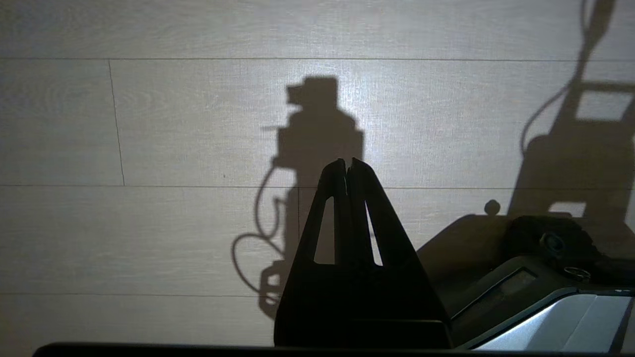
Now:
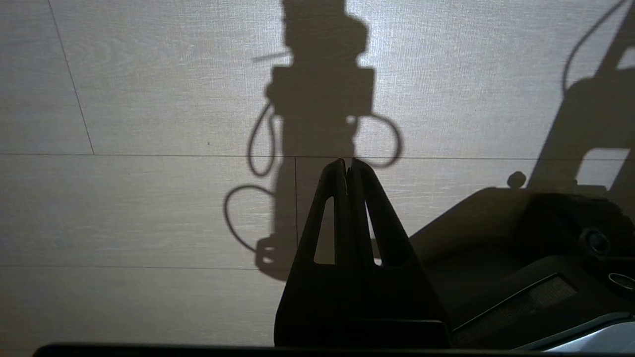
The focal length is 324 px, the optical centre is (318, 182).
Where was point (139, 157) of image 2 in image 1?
[163, 188]
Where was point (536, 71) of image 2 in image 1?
[495, 115]
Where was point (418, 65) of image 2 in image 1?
[399, 110]
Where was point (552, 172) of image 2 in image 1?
[522, 200]
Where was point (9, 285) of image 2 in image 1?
[22, 315]
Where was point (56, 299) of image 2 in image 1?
[64, 329]
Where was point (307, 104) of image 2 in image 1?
[309, 142]
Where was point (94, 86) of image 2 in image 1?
[133, 127]
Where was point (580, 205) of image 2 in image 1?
[545, 222]
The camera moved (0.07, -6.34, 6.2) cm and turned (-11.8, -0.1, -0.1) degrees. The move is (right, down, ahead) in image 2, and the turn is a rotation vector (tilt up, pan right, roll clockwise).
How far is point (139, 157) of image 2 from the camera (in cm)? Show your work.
Match in image 1: (163, 188)
Lens distortion: small
Without the rotation = (163, 188) rotated by (11.8, 0.1, 0.1) degrees = (161, 120)
Shift in y = 120 - 157 = -37 px
Pixels from centre = 120 - 182 = -62 px
Depth = (focal length · move down - pixels from centre · move ahead) / shift = (324 · (-6.34) - (-62) · 6.2) / (-37) = (-2054.16 - (-384.4)) / (-37) = -1669.76 / (-37) = 45.1 cm
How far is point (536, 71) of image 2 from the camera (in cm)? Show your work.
Match in image 1: (495, 115)
Lens distortion: small
Without the rotation = (495, 115) rotated by (11.8, 0.1, 0.1) degrees = (508, 41)
Shift in y = 41 - 71 = -30 px
Pixels from centre = 41 - 182 = -141 px
Depth = (focal length · move down - pixels from centre · move ahead) / shift = (324 · (-6.34) - (-141) · 6.2) / (-30) = (-2054.16 - (-874.2)) / (-30) = -1179.96 / (-30) = 39.3 cm
